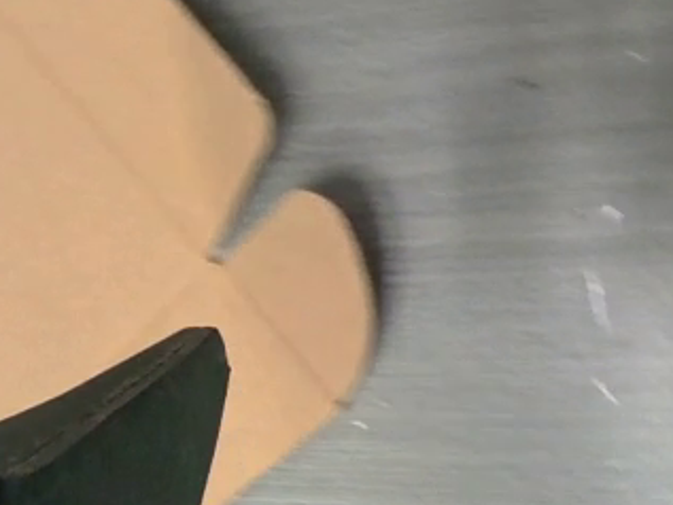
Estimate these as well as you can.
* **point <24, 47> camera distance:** 30.0 centimeters
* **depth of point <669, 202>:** 22.9 centimeters
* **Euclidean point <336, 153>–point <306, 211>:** 2.0 centimeters
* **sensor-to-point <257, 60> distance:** 27.0 centimeters
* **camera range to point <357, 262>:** 25.8 centimeters
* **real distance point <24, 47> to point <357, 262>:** 12.8 centimeters
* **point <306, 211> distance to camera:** 26.0 centimeters
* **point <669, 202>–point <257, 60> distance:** 12.3 centimeters
